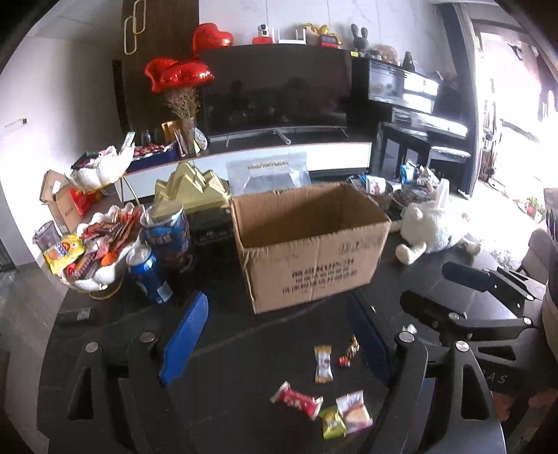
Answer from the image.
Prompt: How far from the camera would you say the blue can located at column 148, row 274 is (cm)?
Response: 32.2

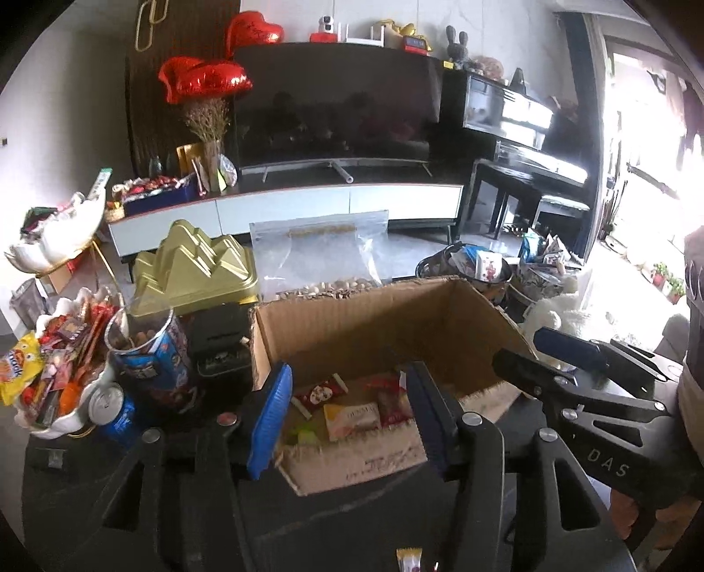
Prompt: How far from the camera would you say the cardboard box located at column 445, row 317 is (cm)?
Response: 33.4

